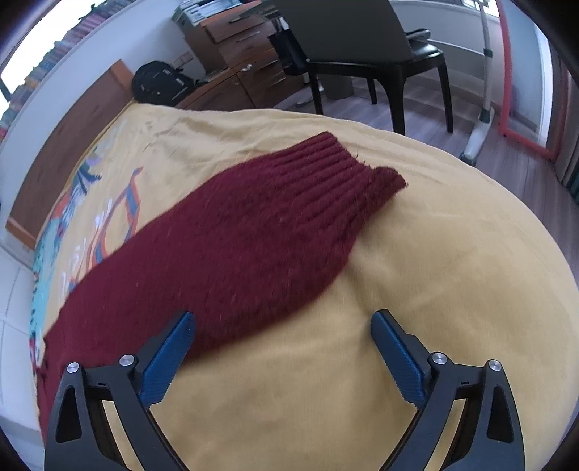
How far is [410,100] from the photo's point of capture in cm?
93.0

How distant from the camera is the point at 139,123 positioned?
2.608 feet

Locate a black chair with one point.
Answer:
[379,47]

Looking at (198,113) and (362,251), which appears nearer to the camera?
(362,251)

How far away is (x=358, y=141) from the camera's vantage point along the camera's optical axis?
0.17 meters

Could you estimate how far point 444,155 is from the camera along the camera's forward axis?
137mm

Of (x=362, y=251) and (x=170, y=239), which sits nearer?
(x=362, y=251)

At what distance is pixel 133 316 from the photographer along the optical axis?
131 millimetres

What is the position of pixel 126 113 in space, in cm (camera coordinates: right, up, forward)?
(-98.3, 81.8, 91.3)

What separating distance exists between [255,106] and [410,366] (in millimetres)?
1668

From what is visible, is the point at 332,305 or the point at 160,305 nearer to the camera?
the point at 332,305

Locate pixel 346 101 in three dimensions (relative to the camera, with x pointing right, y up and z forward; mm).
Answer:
(375, 883, 1116)

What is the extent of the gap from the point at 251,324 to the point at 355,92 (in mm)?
1552

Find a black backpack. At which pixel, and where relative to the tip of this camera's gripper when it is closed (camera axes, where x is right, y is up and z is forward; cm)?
(163, 83), offset (-77.3, 105.9, 82.8)

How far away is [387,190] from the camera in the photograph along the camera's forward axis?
0.380 ft

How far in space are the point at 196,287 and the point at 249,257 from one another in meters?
0.04

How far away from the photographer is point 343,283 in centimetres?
11.3

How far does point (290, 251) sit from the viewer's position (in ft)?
0.40

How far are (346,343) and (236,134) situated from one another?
0.829ft
